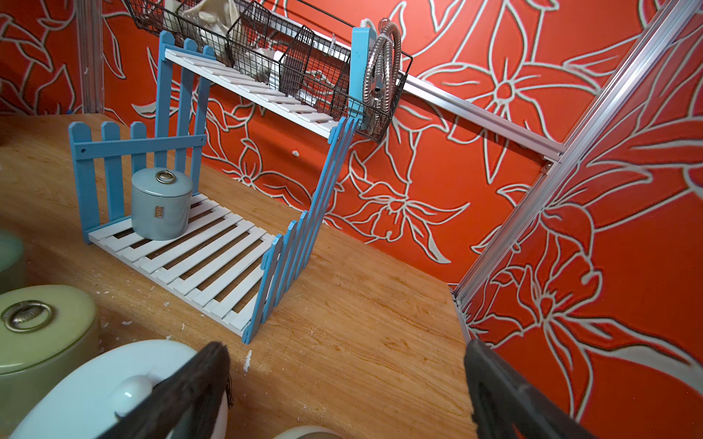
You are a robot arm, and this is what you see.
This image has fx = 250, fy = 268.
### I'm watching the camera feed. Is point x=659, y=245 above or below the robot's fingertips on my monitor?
above

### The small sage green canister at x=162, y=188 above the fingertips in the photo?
yes

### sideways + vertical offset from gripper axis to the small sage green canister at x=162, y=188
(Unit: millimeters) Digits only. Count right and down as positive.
(-279, 46)

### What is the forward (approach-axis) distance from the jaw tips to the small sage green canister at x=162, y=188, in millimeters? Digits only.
285

